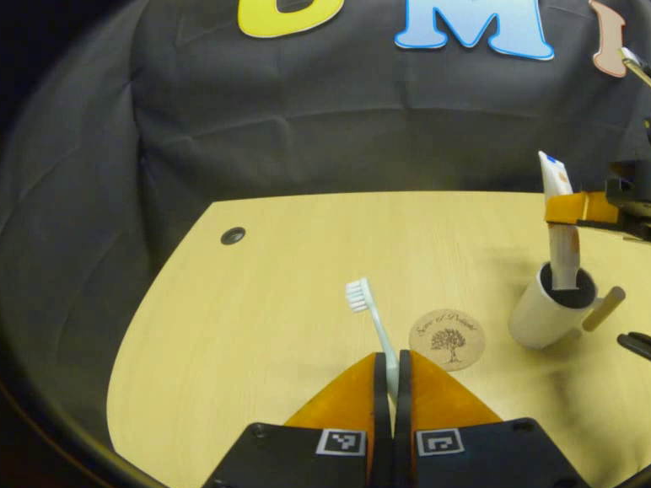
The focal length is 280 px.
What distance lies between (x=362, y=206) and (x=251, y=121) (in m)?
0.478

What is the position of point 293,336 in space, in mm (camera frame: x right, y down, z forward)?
(-51, 149, 362)

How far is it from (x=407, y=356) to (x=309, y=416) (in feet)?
0.229

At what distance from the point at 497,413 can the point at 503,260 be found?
0.303m

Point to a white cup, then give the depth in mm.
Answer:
(546, 316), 213 mm

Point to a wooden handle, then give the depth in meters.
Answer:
[603,309], 0.186 meters

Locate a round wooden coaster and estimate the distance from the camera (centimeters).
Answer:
[447,338], 30.4 centimeters

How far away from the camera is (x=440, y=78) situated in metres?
0.527

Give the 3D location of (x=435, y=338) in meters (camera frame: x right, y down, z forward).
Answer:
(0.138, 0.144, 0.309)

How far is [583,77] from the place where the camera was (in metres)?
0.328

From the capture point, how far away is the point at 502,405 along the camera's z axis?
8.29 inches

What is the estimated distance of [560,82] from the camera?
38.4 centimetres

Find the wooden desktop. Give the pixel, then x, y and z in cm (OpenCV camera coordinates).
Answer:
(257, 311), at (-11.3, 12.0, 40.9)

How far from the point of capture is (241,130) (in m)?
0.746

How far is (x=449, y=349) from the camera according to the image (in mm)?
291

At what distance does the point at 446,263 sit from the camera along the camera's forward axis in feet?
1.365

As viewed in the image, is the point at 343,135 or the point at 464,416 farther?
the point at 343,135

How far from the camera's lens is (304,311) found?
395 mm

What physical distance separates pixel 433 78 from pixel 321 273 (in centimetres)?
61.9

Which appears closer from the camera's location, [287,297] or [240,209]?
[287,297]

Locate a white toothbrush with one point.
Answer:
(368, 296)

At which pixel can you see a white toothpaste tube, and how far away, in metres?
(562, 249), 0.199 metres

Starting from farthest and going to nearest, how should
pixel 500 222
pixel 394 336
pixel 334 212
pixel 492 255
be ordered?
pixel 334 212 → pixel 500 222 → pixel 492 255 → pixel 394 336
